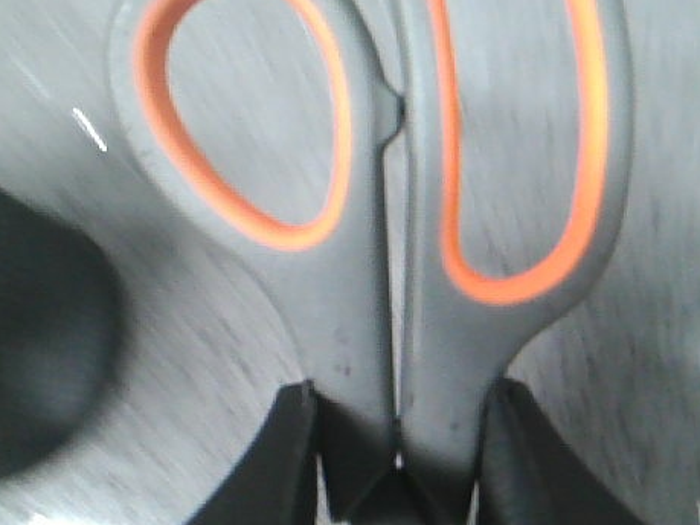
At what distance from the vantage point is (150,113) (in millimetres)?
95

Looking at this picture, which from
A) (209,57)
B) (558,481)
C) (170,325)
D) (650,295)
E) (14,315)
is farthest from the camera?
(209,57)

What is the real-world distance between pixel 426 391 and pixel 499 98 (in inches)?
6.20

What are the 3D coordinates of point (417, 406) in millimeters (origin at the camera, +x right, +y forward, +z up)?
(9, 103, -20)

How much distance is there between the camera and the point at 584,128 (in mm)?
96

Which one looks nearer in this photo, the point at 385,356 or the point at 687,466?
the point at 385,356

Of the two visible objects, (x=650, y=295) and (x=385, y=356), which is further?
(x=650, y=295)

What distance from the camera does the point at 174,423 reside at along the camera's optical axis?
0.23 meters

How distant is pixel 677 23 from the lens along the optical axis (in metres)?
0.23

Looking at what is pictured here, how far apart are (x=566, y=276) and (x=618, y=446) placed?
125 mm

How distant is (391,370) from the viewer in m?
0.10

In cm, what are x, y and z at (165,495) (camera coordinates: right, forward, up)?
(-5.2, 22.1, -6.6)

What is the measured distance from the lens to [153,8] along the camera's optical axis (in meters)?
0.09

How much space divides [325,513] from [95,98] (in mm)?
162

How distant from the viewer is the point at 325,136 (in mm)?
244

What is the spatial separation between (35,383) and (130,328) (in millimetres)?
41

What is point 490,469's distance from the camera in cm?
9.9

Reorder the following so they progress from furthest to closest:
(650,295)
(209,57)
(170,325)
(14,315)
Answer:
(209,57) > (170,325) > (650,295) > (14,315)

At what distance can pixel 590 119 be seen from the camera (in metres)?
0.09

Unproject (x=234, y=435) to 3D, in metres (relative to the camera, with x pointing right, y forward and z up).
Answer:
(-0.033, 0.222, -0.050)

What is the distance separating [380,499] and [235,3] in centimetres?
20.1
